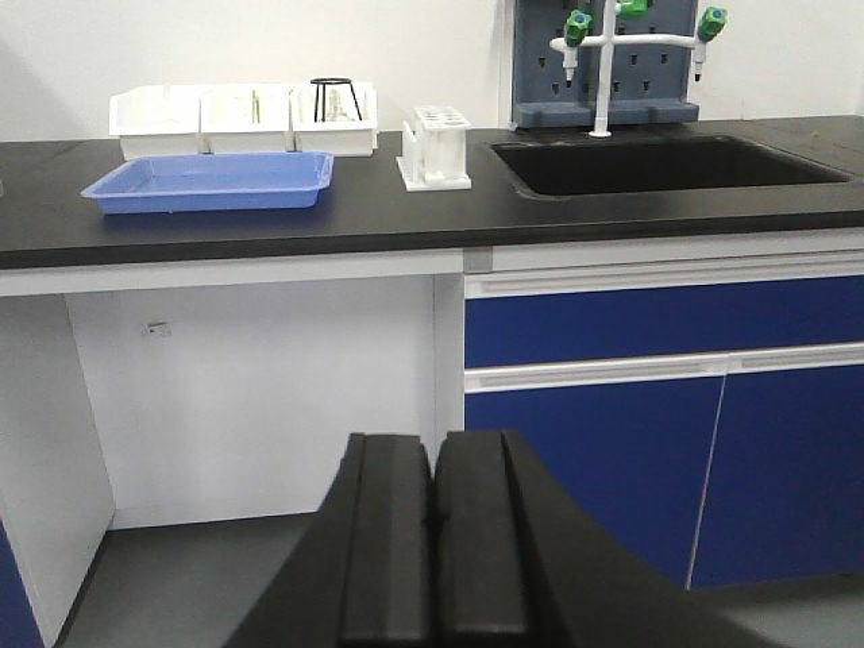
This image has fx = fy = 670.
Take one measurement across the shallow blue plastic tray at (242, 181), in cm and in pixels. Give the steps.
Real size ~ 33.0 cm
Edges: (88, 186), (329, 179)
Size in pixels = sqrt((329 - 88)**2 + (186 - 179)**2) = 241 px
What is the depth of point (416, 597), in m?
0.077
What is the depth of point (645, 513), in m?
1.061
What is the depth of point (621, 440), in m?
1.005
